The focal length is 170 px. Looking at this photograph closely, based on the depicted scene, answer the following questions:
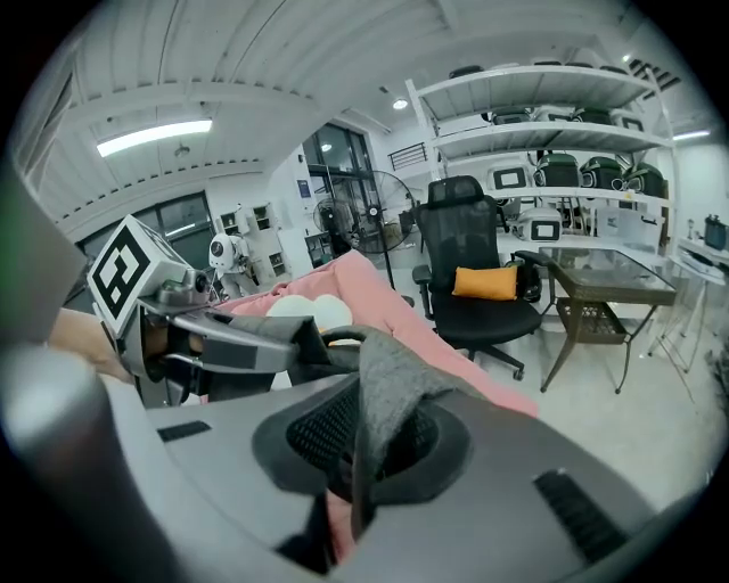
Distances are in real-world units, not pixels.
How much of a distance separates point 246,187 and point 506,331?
14.378 ft

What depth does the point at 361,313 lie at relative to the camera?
54.9 cm

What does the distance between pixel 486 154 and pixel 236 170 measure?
406.5 centimetres

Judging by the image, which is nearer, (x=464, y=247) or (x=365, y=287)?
(x=365, y=287)

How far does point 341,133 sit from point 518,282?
7.09 m

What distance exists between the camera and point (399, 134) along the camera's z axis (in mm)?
5540

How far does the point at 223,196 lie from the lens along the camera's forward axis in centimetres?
245.5

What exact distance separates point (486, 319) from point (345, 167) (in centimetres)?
634.4

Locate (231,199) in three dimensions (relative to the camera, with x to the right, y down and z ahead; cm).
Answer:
(-261.4, -176.2, 258.5)

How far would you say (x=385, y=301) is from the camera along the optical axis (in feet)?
1.80

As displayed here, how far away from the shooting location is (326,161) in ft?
14.75

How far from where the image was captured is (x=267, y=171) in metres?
3.00

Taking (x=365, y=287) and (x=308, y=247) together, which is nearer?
(x=365, y=287)

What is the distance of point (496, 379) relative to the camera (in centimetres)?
85.7

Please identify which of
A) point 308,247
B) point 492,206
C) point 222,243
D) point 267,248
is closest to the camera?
point 492,206

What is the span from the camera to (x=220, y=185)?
2362 mm

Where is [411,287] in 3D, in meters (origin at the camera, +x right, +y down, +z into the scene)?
(0.615, -0.050, 2.346)

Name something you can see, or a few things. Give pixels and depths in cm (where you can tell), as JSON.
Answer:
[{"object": "black office chair", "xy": [483, 321], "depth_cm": 72.1}, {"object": "glass table", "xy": [609, 273]}]
